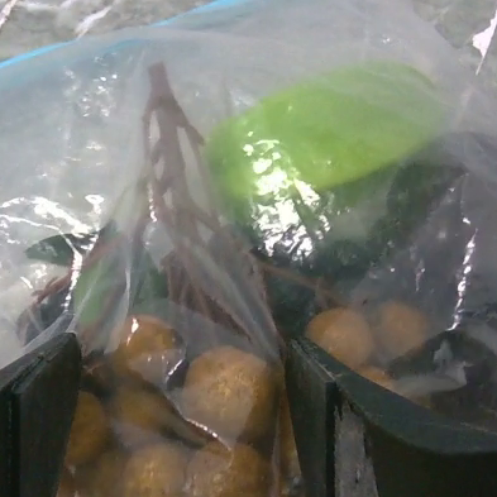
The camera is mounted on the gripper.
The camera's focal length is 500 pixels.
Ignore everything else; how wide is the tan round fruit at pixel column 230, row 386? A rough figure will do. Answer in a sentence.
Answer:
I'd estimate 3 centimeters.
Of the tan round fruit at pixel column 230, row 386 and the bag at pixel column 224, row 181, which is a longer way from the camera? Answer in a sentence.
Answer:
The more distant is the bag.
